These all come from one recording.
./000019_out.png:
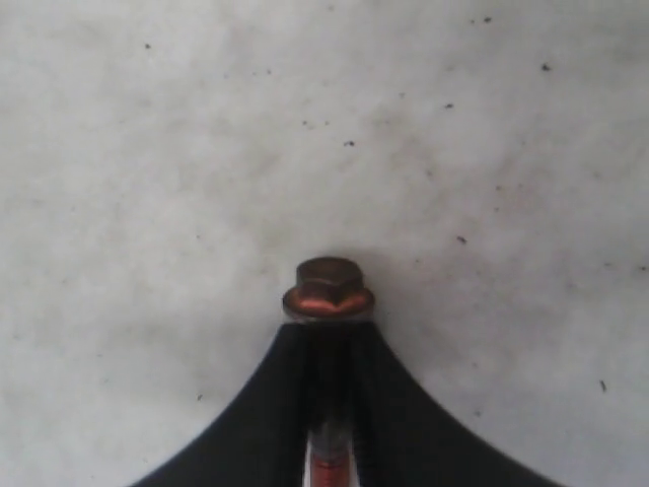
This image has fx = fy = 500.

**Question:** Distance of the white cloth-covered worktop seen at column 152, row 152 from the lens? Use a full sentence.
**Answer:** The depth of the white cloth-covered worktop seen at column 152, row 152 is 11.7 cm.

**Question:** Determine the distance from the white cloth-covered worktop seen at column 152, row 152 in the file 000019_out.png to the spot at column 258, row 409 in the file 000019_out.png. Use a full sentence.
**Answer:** The straight-line distance between the white cloth-covered worktop seen at column 152, row 152 in the file 000019_out.png and the spot at column 258, row 409 in the file 000019_out.png is 6.6 cm.

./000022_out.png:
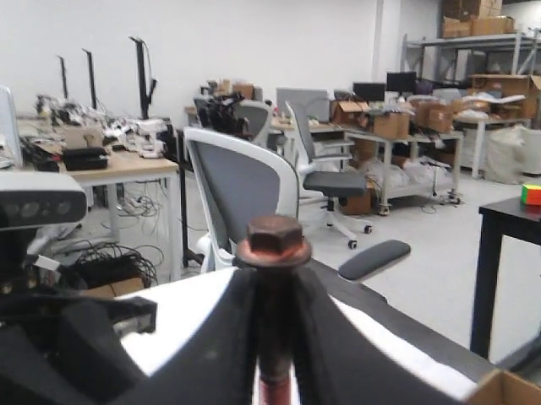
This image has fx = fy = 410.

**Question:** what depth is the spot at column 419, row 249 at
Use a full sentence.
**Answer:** The spot at column 419, row 249 sits 290.9 cm from the camera.

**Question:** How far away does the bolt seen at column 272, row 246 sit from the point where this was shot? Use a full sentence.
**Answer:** The depth of the bolt seen at column 272, row 246 is 10.5 cm.

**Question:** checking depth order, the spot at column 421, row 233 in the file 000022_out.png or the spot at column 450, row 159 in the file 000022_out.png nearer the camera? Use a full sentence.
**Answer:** In the comparison between the spot at column 421, row 233 in the file 000022_out.png and the spot at column 450, row 159 in the file 000022_out.png, the closer to the camera is the spot at column 421, row 233 in the file 000022_out.png.

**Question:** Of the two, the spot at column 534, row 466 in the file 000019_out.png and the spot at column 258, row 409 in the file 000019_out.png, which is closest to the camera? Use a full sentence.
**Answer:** Looking at the spot at column 534, row 466 in the file 000019_out.png and the spot at column 258, row 409 in the file 000019_out.png, the camera sits closer to the spot at column 258, row 409 in the file 000019_out.png.

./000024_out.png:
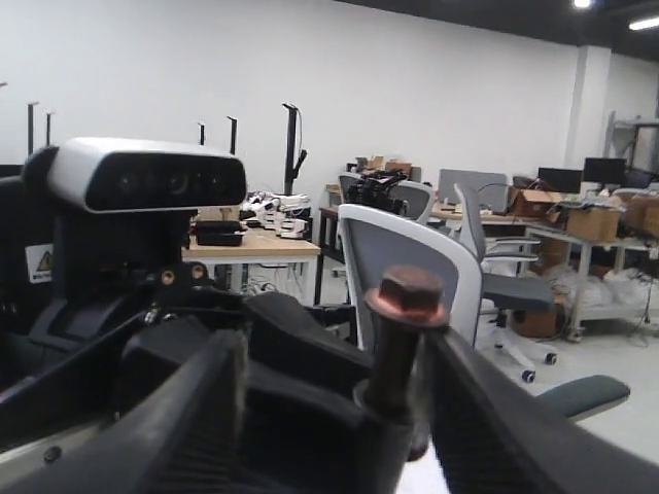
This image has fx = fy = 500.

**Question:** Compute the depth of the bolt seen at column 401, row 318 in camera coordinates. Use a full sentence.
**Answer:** The distance from the camera to the bolt seen at column 401, row 318 comes out to 11.3 cm.

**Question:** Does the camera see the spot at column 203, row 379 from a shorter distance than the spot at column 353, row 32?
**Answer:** yes

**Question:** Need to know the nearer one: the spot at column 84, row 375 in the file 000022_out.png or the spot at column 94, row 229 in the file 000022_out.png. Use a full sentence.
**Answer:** When the spot at column 84, row 375 in the file 000022_out.png and the spot at column 94, row 229 in the file 000022_out.png are compared by distance to the camera, the closer is the spot at column 84, row 375 in the file 000022_out.png.

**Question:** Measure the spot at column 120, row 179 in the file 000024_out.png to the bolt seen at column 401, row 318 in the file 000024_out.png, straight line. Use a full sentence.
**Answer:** The real-world distance between the spot at column 120, row 179 in the file 000024_out.png and the bolt seen at column 401, row 318 in the file 000024_out.png is approximately 11.6 cm.

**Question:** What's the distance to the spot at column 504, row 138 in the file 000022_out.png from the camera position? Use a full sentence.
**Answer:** The camera sees the spot at column 504, row 138 in the file 000022_out.png at a depth of 467.4 cm.

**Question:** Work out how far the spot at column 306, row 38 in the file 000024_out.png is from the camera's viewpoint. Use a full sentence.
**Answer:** The spot at column 306, row 38 in the file 000024_out.png lies at roughly 490.7 cm from the camera.

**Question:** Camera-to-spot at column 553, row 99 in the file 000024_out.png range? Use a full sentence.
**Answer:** Looking through the camera, the spot at column 553, row 99 in the file 000024_out.png is about 611.2 cm away.

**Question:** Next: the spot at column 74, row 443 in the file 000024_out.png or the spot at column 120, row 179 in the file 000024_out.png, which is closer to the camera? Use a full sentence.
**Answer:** Comparing the spot at column 74, row 443 in the file 000024_out.png and the spot at column 120, row 179 in the file 000024_out.png, the smaller distance from the camera belongs to the spot at column 74, row 443 in the file 000024_out.png.

